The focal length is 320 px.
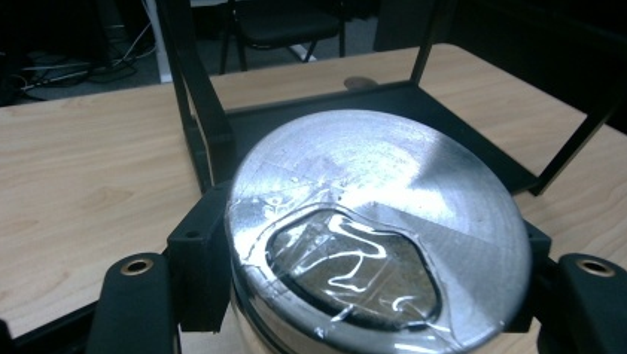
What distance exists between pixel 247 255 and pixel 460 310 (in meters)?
0.04

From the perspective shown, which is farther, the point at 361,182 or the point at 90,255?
the point at 90,255

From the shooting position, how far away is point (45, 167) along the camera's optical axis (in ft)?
0.77

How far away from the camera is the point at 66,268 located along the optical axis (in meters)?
0.18

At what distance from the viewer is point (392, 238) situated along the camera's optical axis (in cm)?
7.2

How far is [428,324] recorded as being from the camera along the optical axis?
60 mm

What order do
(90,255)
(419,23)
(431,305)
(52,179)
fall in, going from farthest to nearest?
(419,23) → (52,179) → (90,255) → (431,305)

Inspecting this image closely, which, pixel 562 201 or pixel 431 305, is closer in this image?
pixel 431 305

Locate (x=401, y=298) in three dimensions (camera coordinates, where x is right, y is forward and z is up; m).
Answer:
(0.017, 0.063, -0.024)

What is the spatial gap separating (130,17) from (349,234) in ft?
6.96

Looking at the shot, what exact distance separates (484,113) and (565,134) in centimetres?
8.0

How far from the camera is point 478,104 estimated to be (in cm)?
36.2

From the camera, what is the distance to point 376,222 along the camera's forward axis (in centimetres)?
7.5

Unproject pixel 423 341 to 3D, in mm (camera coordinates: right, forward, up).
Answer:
(20, 59, -30)

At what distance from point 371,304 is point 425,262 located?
0.01 metres

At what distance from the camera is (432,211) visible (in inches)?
3.05

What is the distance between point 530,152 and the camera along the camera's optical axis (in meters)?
0.30

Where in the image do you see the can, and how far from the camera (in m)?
(377, 237), 0.072 m
